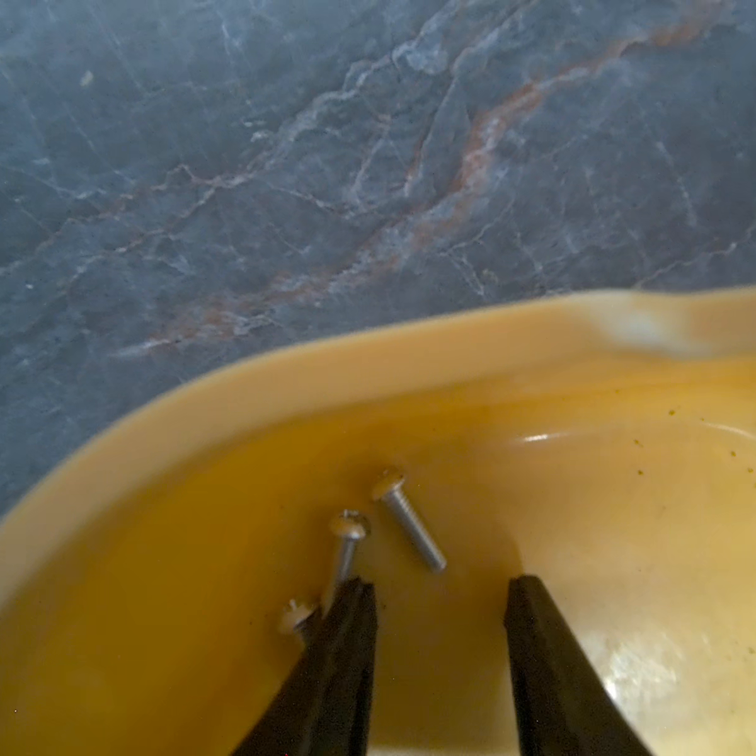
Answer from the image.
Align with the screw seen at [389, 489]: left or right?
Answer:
left
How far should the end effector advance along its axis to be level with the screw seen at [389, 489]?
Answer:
around 1.1 cm
